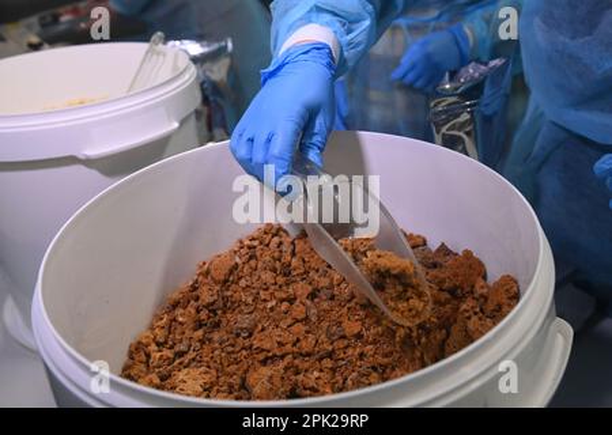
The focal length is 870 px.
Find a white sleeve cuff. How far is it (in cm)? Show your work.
Location: (313, 36)
Edges: (289, 37), (339, 42)
Apparent size = sqrt((339 - 289)**2 + (42 - 37)**2) = 50 px
Physical size ~ 4.9 cm
Distance = focal length * physical size / apparent size = 870 * 4.9 / 50 = 85.3 cm
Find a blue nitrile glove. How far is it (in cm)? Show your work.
Location: (289, 112)
Edges: (253, 174), (325, 44)
Apparent size = sqrt((325 - 253)**2 + (174 - 44)**2) = 149 px
Physical size ~ 13.2 cm
Distance = focal length * physical size / apparent size = 870 * 13.2 / 149 = 77.1 cm
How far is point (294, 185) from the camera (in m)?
0.73
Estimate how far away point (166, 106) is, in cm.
87.5
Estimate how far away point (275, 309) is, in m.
0.80
